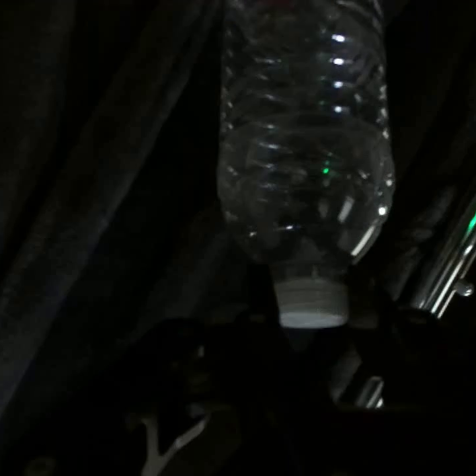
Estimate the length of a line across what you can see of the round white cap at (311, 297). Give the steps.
Real size ≈ 1.7 cm
Endpoints: (309, 276), (315, 328)
Size in pixels = √((315 − 309)² + (328 − 276)²) = 52 px
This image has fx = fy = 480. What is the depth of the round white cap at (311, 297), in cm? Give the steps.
Distance from the camera = focal length × real size / size in pixels = 480 × 1.7 / 52 = 15.7 cm
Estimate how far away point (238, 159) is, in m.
0.153
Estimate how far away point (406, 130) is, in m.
0.274
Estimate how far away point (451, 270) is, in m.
0.278
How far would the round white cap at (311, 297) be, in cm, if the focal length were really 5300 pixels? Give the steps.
Distance from the camera = focal length × real size / size in pixels = 5300 × 1.7 / 52 = 173.3 cm
